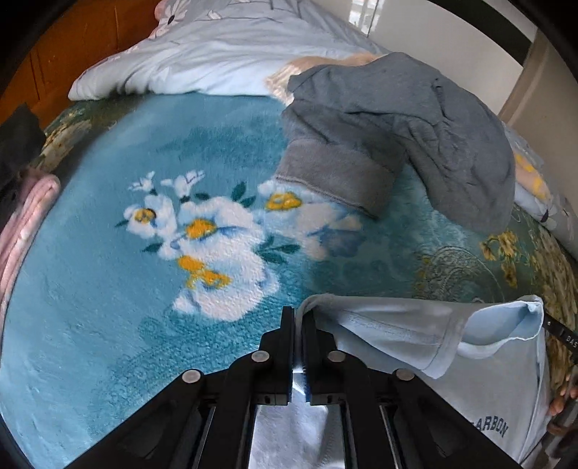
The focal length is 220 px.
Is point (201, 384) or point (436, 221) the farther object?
point (436, 221)

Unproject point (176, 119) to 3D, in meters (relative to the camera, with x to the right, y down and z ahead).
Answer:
(-0.169, -0.196, 0.247)

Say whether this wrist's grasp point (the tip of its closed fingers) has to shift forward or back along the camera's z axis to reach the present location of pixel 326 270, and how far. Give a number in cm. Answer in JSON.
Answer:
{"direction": "forward", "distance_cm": 3.2}

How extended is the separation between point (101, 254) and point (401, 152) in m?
0.324

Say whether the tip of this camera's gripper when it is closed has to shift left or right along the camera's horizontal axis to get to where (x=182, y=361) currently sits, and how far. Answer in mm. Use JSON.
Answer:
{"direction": "left", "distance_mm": 72}

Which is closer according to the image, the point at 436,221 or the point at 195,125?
the point at 436,221

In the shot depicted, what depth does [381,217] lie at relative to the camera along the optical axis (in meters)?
0.190

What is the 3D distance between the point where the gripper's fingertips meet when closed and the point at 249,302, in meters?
0.033

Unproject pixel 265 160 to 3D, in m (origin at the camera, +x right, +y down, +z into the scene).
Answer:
(-0.028, -0.096, 0.212)

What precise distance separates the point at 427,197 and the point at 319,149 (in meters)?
0.135

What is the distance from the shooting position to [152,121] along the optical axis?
24.5 centimetres

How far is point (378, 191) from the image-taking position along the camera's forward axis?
0.613 feet

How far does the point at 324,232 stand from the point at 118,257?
0.590 feet

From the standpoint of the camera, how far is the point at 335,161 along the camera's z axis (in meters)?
0.191

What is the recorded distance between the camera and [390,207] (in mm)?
198

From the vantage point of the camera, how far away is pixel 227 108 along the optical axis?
265mm

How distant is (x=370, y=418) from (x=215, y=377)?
0.178 feet

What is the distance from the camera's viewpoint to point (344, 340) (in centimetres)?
12.7

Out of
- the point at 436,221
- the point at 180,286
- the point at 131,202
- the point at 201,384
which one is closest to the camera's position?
the point at 201,384

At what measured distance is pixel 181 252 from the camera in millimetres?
159

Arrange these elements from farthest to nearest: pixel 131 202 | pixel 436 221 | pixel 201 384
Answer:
pixel 436 221 → pixel 131 202 → pixel 201 384

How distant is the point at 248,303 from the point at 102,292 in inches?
5.07

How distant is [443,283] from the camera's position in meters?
0.166

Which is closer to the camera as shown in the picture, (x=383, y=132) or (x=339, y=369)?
(x=339, y=369)

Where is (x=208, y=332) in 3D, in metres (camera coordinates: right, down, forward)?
(-0.056, 0.052, 0.133)

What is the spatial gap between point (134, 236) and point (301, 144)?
0.584 ft

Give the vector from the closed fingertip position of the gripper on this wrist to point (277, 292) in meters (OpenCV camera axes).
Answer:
(-0.010, -0.009, 0.021)
